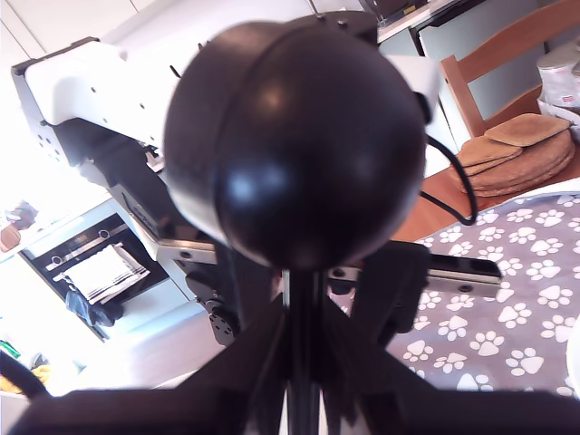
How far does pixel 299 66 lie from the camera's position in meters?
0.072

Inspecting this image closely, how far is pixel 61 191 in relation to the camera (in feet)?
8.446

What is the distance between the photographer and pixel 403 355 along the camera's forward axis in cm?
46.7

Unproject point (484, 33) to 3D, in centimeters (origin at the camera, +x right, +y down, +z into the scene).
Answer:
(80.1, -79.5, 175.5)

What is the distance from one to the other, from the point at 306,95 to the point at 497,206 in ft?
2.008

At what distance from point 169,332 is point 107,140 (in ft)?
7.871

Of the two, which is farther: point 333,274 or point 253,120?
point 333,274

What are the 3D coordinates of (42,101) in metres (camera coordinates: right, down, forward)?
(-0.242, -0.113, 0.392)

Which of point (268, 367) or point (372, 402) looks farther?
point (268, 367)

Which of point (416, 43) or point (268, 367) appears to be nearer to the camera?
point (268, 367)

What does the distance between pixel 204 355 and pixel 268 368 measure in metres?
2.260

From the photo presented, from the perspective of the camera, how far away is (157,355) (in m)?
2.446

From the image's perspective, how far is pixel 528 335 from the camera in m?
0.409

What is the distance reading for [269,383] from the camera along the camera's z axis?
9.0 cm

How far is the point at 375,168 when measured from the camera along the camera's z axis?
75 mm

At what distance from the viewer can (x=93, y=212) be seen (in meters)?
2.435

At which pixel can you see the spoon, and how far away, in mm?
(298, 145), 71 mm

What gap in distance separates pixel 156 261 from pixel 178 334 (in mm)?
474
